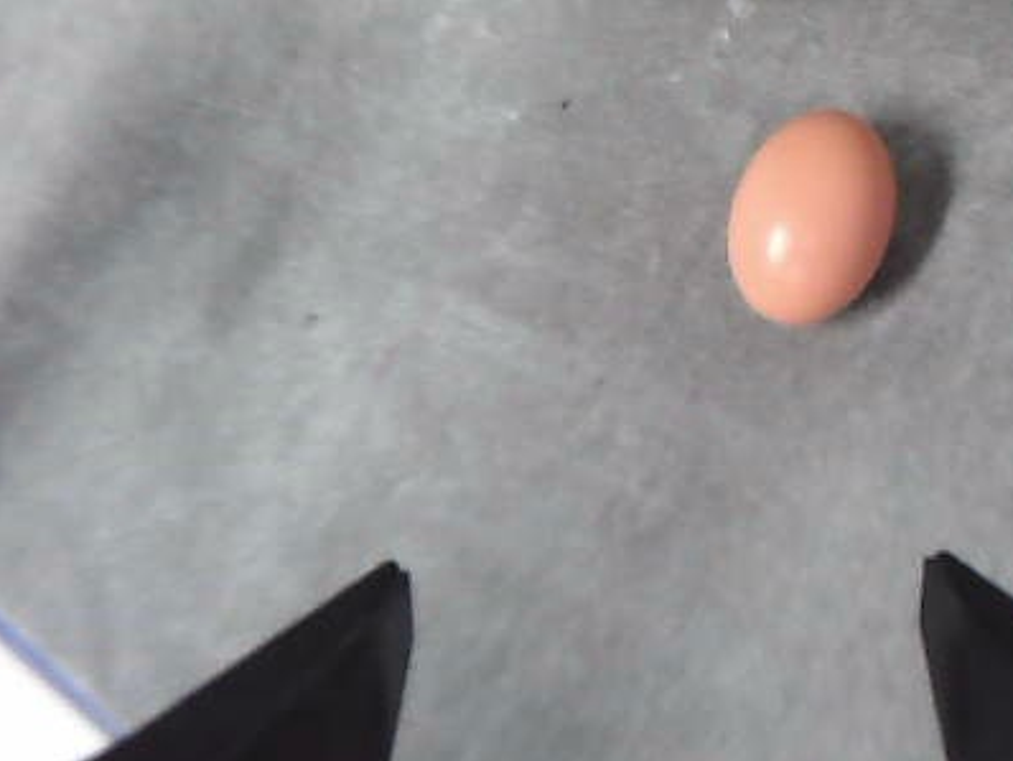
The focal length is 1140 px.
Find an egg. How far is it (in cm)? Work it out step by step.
Pixel: (815, 197)
Edges: (763, 313), (860, 120)
Size in pixels = √((860 − 763)² + (313 − 120)²) = 216 px
True size ≈ 5.7 cm
Depth = focal length × true size / size in pixels = 1140 × 5.7 / 216 = 30.1 cm
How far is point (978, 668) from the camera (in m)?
0.102
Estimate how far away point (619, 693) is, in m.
0.315
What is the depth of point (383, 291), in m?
0.404
